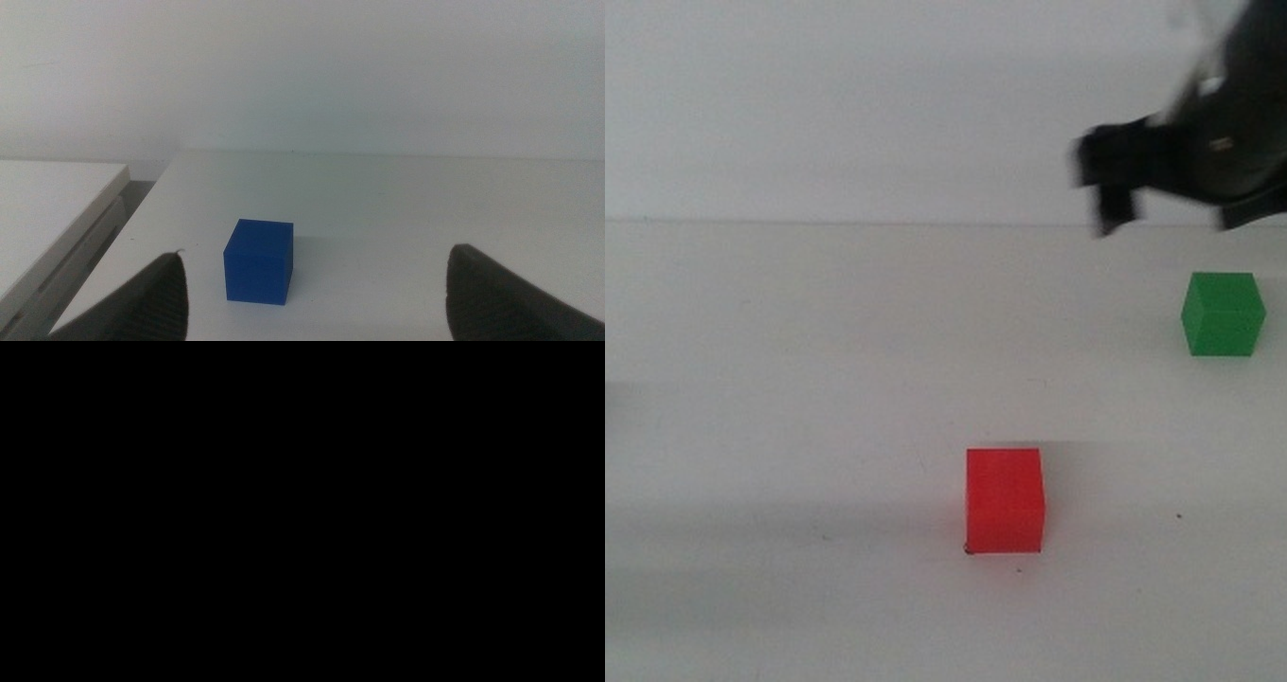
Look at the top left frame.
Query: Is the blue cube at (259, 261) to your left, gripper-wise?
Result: yes
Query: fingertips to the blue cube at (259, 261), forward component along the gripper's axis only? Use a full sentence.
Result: Looking down the gripper's axis, the fingertips are behind the blue cube at (259, 261) by 19 centimetres.
